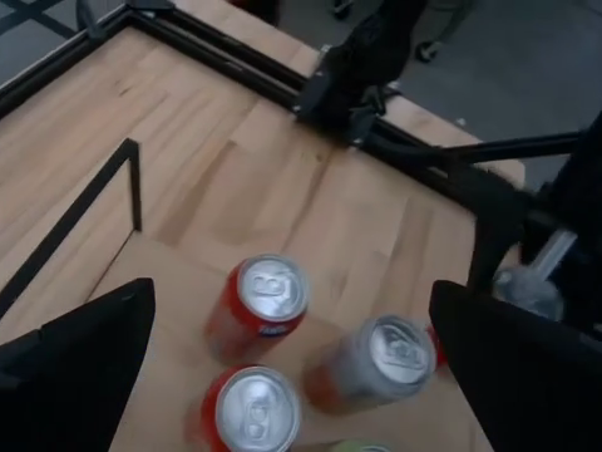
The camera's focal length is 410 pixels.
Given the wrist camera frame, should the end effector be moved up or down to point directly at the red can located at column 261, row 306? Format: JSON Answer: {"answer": "down"}
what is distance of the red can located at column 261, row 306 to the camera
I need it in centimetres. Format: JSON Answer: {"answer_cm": 29.1}
